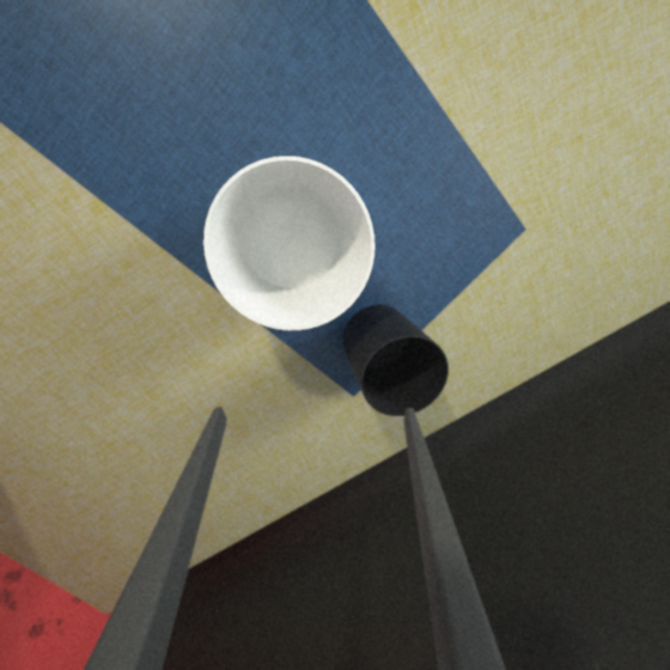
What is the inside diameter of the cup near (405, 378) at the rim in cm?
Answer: Around 6 centimetres.
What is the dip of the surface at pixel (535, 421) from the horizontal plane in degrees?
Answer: Around 90°.
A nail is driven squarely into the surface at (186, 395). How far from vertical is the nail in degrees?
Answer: Around 0°.
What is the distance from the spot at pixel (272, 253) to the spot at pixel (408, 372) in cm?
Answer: Around 15 centimetres.
